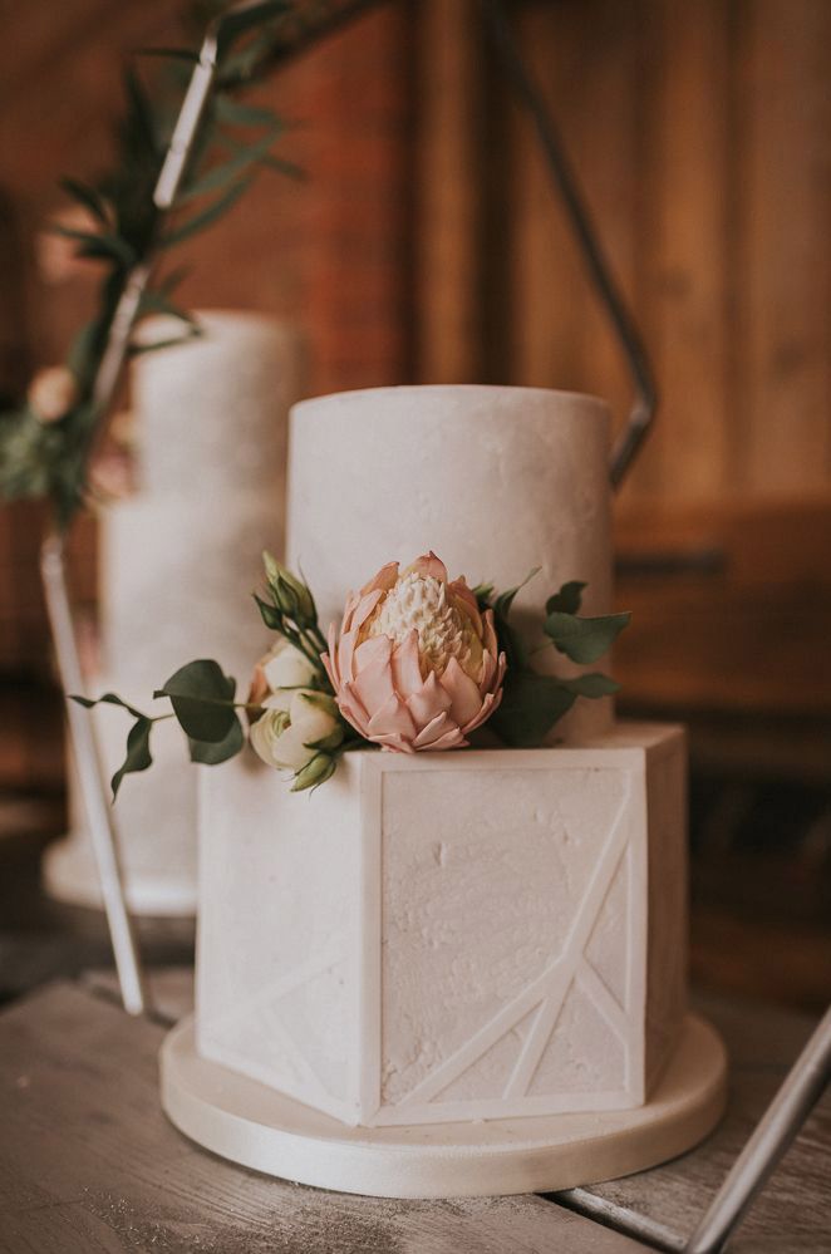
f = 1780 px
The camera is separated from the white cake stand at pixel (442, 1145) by 79 cm.
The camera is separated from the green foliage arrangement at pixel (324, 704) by 81 cm.
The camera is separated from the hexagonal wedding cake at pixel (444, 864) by 81 cm.
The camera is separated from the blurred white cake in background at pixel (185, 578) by 141 cm.
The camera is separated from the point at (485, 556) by 85 cm.
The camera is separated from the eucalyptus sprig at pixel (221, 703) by 85 cm.
